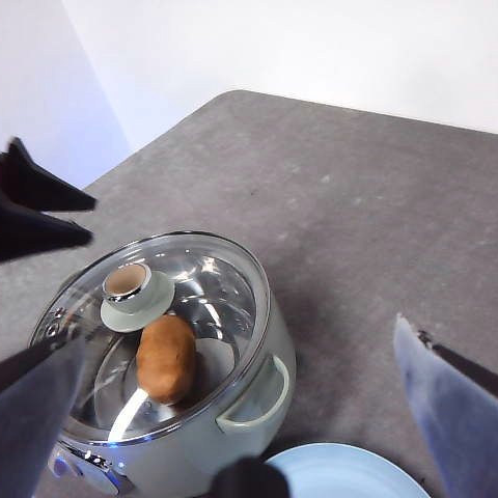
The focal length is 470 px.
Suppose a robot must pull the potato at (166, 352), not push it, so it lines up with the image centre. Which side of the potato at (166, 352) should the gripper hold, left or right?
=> Right.
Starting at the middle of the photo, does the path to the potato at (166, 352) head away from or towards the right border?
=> Away from.
